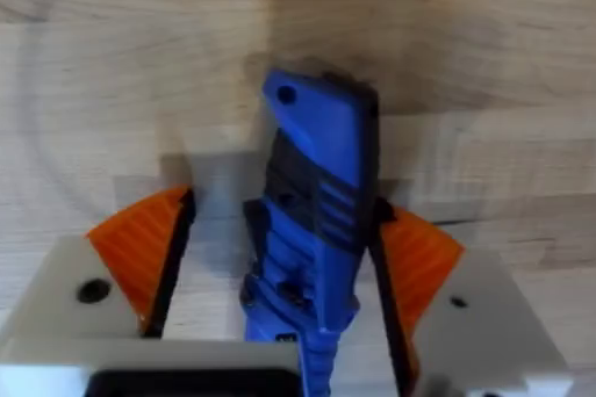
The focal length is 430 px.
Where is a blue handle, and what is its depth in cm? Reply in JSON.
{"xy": [308, 217], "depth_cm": 18.4}
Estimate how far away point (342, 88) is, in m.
0.176
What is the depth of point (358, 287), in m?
0.224
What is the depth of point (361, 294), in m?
0.226
